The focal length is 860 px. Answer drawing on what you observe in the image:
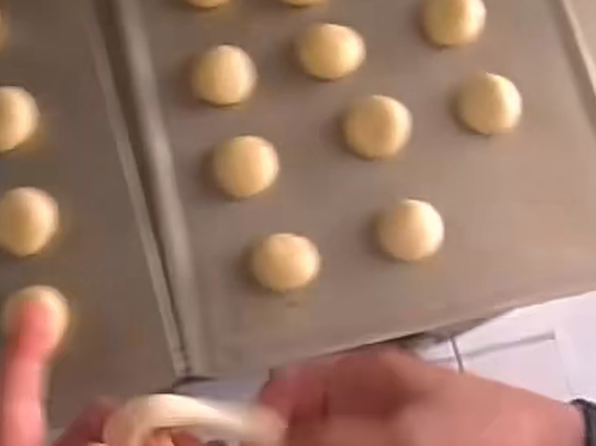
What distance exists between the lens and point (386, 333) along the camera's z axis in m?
0.60

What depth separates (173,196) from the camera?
0.61m

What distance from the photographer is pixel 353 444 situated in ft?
1.17

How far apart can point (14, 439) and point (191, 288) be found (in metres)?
0.23

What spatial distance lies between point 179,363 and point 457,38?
30.7cm

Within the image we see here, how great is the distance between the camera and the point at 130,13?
642 millimetres

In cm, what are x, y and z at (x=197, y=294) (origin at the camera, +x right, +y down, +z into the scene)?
(-7.0, 4.9, 59.4)

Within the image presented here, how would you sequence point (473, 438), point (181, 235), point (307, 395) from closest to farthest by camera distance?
point (473, 438) < point (307, 395) < point (181, 235)

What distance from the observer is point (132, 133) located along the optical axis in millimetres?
615

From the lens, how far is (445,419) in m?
0.35

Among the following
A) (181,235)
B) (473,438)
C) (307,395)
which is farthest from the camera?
(181,235)

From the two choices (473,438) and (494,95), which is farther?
(494,95)

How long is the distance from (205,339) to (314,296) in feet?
0.26

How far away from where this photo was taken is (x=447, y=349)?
1.39 meters

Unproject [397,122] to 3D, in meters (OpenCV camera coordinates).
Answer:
(0.070, -0.072, 0.617)

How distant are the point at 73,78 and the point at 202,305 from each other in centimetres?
19.3

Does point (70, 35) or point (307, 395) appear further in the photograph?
point (70, 35)

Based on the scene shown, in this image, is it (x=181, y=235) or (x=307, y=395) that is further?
(x=181, y=235)

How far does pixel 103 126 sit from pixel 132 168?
0.04 m

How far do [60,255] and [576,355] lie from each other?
1266 mm

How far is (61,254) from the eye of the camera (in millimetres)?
587

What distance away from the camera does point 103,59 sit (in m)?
0.63

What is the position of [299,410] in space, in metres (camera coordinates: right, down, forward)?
(0.000, 0.083, 0.390)
